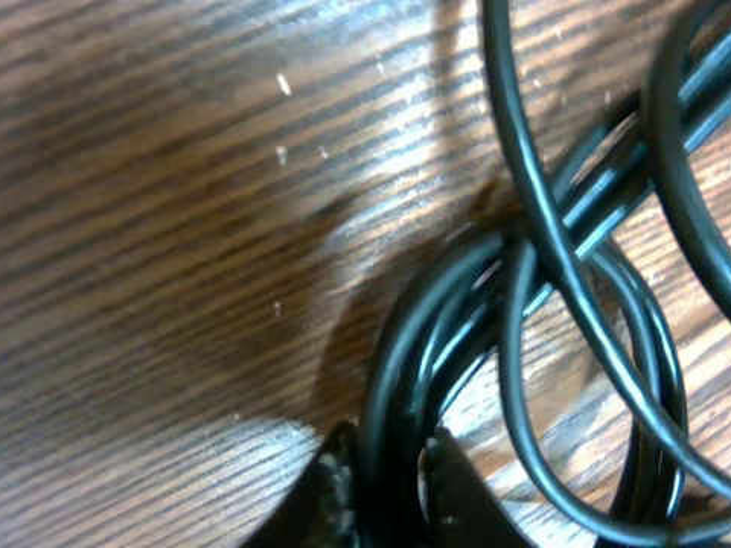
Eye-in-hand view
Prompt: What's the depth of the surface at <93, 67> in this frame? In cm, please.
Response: 7.2 cm

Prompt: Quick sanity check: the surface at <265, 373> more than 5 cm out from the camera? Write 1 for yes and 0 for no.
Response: 1

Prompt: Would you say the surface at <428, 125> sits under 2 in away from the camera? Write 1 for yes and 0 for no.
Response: 0

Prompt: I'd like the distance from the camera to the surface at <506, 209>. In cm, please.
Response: 9.5 cm

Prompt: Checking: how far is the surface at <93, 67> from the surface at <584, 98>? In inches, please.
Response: 3.2 in

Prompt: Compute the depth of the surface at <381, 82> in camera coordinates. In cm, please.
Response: 8.1 cm

